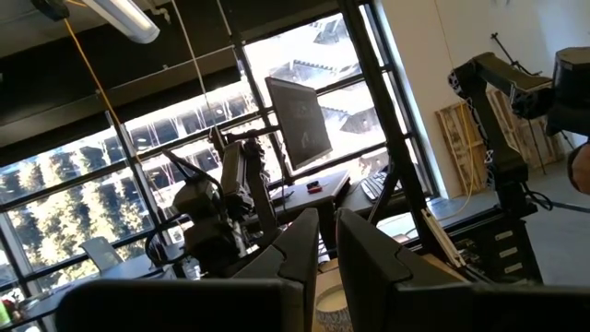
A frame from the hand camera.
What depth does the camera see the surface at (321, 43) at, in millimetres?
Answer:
The depth is 3418 millimetres.
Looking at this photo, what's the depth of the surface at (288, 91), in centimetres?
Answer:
Maybe 127.8 centimetres.
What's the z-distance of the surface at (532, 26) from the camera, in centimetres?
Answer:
About 339.4 centimetres from the camera.
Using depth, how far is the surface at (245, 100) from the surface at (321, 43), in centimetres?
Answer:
I'd say 108.9 centimetres.
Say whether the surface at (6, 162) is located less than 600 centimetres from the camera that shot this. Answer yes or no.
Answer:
yes
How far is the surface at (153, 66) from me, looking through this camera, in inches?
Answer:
Looks like 122.6 inches.
